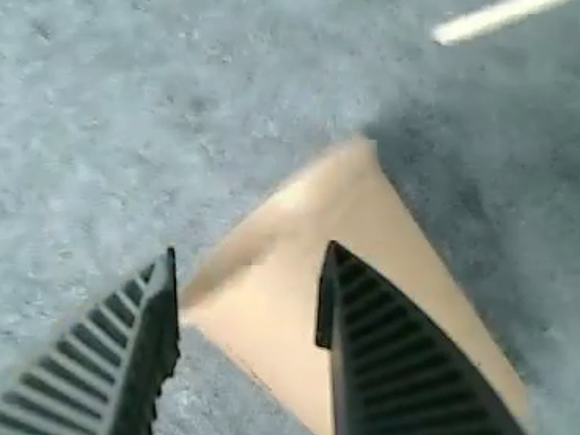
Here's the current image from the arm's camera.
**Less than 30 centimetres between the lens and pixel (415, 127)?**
yes

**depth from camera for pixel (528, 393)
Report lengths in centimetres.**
23 centimetres

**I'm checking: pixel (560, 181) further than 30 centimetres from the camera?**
no

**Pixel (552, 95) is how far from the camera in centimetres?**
22 centimetres

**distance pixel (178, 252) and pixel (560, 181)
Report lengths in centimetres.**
12 centimetres

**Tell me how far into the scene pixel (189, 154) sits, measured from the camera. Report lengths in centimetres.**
23 centimetres

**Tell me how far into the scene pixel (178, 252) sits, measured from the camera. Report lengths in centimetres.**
23 centimetres

